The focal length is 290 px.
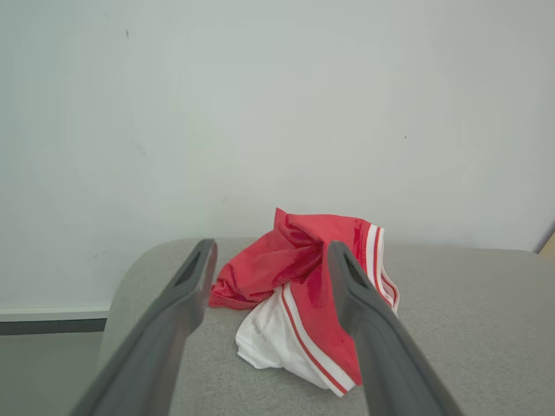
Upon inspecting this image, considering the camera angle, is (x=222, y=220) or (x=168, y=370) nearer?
(x=168, y=370)

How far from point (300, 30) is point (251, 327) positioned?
1.492 feet

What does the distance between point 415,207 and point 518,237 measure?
20.70 inches

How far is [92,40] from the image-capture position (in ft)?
1.311

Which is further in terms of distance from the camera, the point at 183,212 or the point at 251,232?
the point at 251,232

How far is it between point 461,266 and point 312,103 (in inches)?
15.63

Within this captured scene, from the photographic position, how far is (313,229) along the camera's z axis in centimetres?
23.7

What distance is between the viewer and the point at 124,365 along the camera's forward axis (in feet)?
0.190

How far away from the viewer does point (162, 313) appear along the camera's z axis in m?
0.073

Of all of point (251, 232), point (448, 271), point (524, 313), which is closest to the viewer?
point (524, 313)

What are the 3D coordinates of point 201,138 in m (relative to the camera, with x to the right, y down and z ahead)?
(-0.132, -0.119, 0.499)

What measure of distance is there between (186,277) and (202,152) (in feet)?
1.479

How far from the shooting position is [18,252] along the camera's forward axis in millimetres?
486

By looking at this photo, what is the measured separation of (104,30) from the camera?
0.399 m

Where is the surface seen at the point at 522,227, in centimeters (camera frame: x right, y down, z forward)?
(80.4, 6.2, 90.4)

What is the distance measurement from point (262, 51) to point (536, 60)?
62.3 cm

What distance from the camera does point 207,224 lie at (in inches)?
22.57

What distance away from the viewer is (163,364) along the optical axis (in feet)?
0.208

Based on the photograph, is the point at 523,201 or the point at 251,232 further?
the point at 523,201

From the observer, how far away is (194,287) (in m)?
0.082

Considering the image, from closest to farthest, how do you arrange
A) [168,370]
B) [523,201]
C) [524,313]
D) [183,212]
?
[168,370], [524,313], [183,212], [523,201]

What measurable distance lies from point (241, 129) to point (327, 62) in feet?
0.617

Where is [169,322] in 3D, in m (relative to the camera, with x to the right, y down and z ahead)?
(-0.028, 0.030, 0.072)
